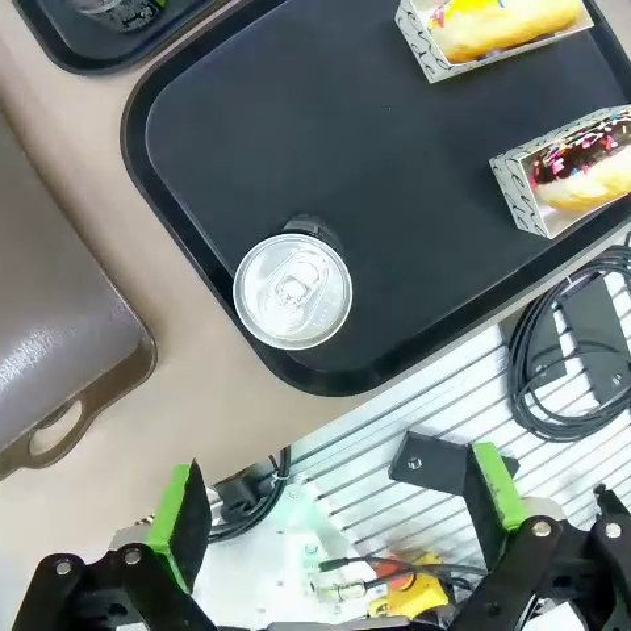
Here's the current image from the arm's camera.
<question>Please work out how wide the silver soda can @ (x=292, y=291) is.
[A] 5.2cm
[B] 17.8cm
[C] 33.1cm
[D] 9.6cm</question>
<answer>[A] 5.2cm</answer>
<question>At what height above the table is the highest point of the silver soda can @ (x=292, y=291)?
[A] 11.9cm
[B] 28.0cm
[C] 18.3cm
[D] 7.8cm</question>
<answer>[A] 11.9cm</answer>
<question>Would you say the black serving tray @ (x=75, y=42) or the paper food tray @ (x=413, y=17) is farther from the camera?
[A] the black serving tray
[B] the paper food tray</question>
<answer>[A] the black serving tray</answer>
